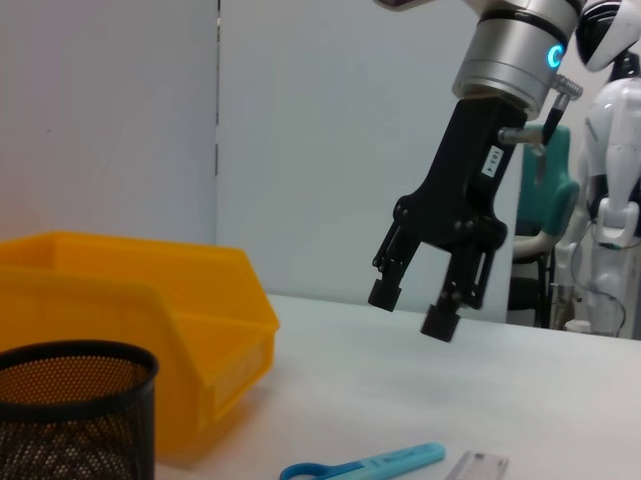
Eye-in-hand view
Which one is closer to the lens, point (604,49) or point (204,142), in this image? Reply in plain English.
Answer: Point (204,142), it seems.
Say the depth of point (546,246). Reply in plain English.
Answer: 1.596 m.
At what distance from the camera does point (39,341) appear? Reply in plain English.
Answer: About 0.410 m from the camera.
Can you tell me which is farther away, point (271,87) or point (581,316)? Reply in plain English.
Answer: It's point (581,316).
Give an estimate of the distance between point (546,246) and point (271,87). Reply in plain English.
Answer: It comes to 1.039 m.
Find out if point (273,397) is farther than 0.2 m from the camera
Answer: Yes.
